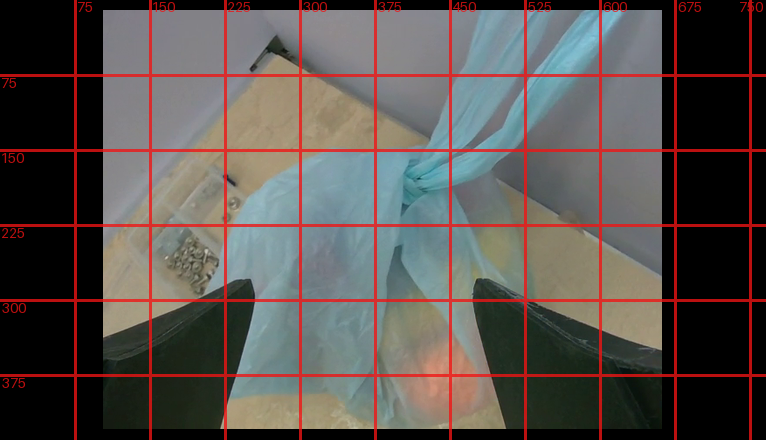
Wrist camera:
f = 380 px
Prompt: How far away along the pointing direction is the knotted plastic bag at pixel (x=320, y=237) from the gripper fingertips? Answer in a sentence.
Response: Along the tool axis, the knotted plastic bag at pixel (x=320, y=237) sits beyond the tool tip by 2.3 in.

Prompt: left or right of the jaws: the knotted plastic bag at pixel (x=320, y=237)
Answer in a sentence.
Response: With the gripper as reference, the knotted plastic bag at pixel (x=320, y=237) sits to the left.

